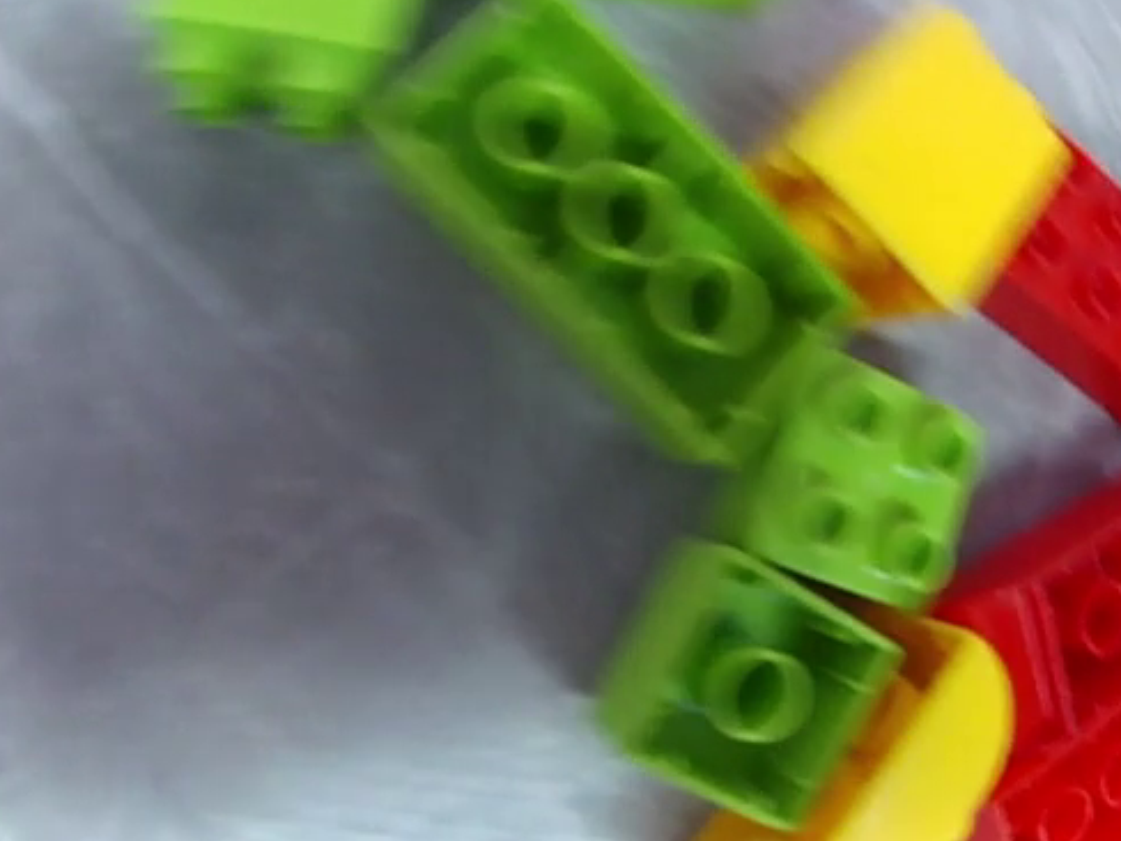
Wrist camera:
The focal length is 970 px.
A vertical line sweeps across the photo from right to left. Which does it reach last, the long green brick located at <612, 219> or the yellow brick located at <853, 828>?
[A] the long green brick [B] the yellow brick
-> [A] the long green brick
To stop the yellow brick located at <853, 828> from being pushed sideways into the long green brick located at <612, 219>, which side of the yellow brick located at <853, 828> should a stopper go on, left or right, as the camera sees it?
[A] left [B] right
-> [A] left
